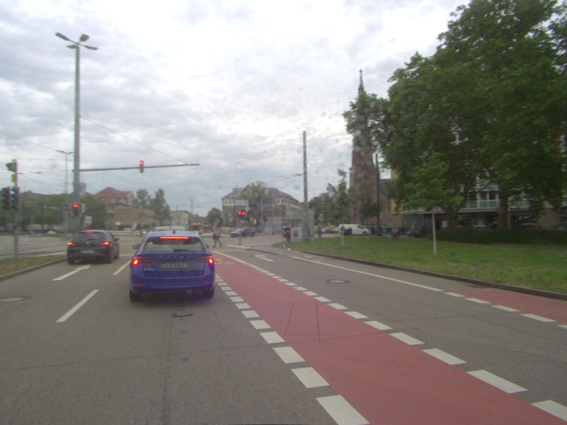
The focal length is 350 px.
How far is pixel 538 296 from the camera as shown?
27.2 feet

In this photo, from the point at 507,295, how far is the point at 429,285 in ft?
5.87

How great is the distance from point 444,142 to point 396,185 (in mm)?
12253

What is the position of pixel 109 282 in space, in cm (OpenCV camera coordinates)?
(-483, 187, 942)

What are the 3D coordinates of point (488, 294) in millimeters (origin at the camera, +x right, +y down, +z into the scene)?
(4822, 1864, 8365)

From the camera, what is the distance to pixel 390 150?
104 feet

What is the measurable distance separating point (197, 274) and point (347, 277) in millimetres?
5797

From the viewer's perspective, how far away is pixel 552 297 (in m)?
7.98

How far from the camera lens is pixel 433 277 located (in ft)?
36.6

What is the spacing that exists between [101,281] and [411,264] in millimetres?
11027

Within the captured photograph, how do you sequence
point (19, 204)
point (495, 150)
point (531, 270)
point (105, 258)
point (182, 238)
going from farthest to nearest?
1. point (495, 150)
2. point (19, 204)
3. point (105, 258)
4. point (531, 270)
5. point (182, 238)

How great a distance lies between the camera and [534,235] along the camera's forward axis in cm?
2842

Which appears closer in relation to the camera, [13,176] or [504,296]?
[504,296]

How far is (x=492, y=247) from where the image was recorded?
79.2 feet

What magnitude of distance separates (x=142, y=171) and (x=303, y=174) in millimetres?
15046

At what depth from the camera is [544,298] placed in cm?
798

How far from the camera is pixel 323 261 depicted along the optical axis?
16132 mm

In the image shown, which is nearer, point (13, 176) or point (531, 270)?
point (531, 270)

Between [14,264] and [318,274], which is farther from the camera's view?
[14,264]

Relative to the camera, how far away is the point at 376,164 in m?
46.7

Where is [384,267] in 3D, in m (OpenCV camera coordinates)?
(3.96, 2.10, 13.86)

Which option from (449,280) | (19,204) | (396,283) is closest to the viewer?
(396,283)

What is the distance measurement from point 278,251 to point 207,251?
52.2ft
